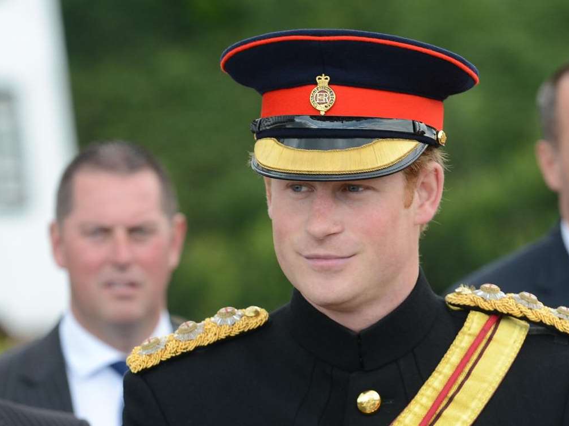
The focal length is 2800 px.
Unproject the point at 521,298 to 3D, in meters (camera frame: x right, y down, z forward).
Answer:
(0.61, 0.22, 7.20)

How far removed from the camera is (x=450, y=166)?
7245 mm

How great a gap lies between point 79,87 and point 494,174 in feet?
55.0

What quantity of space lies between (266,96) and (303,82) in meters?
0.27

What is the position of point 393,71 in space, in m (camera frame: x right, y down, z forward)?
(0.26, -0.34, 6.67)

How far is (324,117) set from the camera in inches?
261

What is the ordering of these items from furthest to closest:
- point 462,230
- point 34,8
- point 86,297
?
point 34,8 → point 462,230 → point 86,297

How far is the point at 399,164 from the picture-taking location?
647 cm

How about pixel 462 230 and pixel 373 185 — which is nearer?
pixel 373 185

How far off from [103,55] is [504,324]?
47716 mm

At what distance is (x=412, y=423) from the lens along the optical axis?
6648 millimetres

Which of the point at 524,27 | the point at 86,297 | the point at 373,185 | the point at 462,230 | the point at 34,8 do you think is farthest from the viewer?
the point at 524,27

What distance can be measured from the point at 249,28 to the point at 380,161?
49249 millimetres

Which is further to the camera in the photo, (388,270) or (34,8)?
(34,8)

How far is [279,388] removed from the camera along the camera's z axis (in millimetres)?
6883

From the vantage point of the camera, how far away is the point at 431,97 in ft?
22.6

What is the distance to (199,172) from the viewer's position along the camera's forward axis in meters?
52.4

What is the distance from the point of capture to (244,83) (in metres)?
7.15

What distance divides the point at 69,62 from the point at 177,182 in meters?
4.35

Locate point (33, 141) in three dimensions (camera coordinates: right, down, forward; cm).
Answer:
(-357, -102, 3979)

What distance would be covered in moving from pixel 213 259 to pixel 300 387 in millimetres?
30374

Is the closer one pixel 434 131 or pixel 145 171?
pixel 434 131

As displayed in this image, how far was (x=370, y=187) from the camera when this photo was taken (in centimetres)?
646
